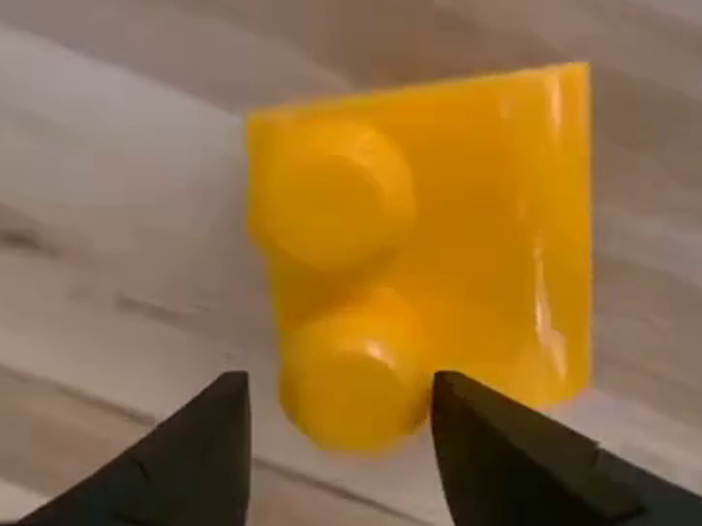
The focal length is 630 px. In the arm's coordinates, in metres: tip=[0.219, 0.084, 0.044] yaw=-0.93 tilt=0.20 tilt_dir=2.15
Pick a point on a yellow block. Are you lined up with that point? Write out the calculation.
Yellow block: pixel (425, 247)
Where the gripper would land: (352, 394)
Offset right in the image ≈ 0.010 m
Offset up in the image ≈ 0.024 m
Image right, in the arm's axes = (cos(yaw), sin(yaw)) = (cos(-0.93), sin(-0.93)) = (0.598, -0.802)
Image up, in the arm's axes = (-sin(yaw), cos(yaw)) = (0.802, 0.598)
Move = offset right * image right + offset up * image up = 0.010 * (0.598, -0.802) + 0.024 * (0.802, 0.598) = (0.025, 0.006) m
New position = tip + move = (0.219, 0.084) + (0.025, 0.006) = (0.244, 0.090) m
Distance to move = sqrt(0.025^2 + 0.006^2) = 0.026 m
Lined up (within 0.02 m)? 0.026 >= 0.02, so no
